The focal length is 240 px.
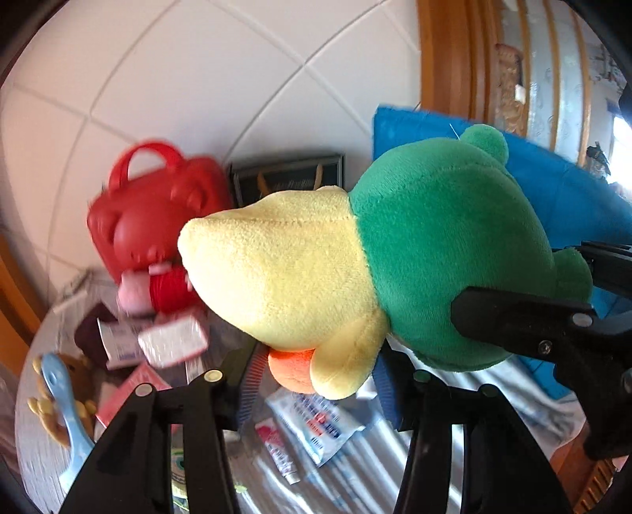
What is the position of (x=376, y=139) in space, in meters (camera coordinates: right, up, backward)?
(0.120, 0.248, -0.414)

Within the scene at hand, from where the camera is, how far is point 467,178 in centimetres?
7.1

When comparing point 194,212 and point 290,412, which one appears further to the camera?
point 194,212

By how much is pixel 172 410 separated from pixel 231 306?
4.6 centimetres

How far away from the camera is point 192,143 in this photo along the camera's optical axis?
50.1 centimetres

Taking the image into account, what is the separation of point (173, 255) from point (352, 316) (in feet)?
1.32

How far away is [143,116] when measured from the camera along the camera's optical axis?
1.285ft

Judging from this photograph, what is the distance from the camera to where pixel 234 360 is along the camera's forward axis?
8.8cm

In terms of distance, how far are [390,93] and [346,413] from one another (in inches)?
35.24

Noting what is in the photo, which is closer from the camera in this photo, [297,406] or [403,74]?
[297,406]

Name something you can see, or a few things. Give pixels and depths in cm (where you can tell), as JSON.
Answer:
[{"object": "plush toy", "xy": [395, 269], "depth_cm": 8.2}, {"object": "blue brush", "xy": [63, 399]}, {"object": "toothpaste tube", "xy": [279, 451], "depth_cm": 22.1}, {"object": "red bear case", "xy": [158, 222], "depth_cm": 34.9}, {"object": "sachet", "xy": [316, 423], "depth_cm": 24.0}]

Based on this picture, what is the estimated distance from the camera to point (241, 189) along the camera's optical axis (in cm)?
51.4

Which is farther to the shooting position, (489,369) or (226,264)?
(489,369)

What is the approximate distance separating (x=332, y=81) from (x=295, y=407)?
0.78 m

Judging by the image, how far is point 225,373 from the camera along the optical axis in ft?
0.27

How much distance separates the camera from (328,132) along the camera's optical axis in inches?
25.72

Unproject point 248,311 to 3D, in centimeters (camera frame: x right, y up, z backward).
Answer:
(-2.5, -1.6, -8.7)

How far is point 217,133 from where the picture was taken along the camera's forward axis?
1.697 ft
